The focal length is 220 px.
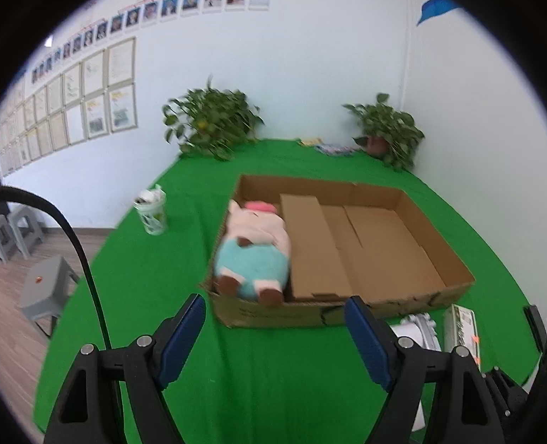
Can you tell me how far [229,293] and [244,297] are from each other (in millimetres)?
18

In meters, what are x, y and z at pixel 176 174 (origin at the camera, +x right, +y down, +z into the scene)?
(-0.333, -0.168, 0.685)

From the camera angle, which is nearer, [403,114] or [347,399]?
[347,399]

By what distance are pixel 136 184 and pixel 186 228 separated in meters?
0.987

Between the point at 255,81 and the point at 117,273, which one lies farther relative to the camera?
the point at 255,81

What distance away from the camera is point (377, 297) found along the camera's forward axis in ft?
1.045

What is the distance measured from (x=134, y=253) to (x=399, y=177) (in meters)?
0.983

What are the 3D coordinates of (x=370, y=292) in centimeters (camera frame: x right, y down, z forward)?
(16.4, 11.6, 32.7)

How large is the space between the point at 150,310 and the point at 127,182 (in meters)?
1.174

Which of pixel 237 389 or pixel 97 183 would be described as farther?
pixel 97 183

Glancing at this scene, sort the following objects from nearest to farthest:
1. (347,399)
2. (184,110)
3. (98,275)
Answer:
(347,399)
(98,275)
(184,110)

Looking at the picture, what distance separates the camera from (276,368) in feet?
0.739

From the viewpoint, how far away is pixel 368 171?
823mm

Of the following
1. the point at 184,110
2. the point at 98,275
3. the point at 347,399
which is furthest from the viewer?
the point at 184,110

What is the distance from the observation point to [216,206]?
0.523m

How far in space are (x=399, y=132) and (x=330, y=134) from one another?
390mm

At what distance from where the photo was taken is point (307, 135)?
43.67 inches

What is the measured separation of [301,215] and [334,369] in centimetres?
25.8

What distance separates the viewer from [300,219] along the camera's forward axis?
37.6cm

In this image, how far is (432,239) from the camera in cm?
40.9

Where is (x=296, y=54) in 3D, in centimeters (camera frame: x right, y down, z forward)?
(11.2, -83.1, 83.3)

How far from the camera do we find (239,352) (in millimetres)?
240

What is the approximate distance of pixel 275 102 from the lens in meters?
0.993
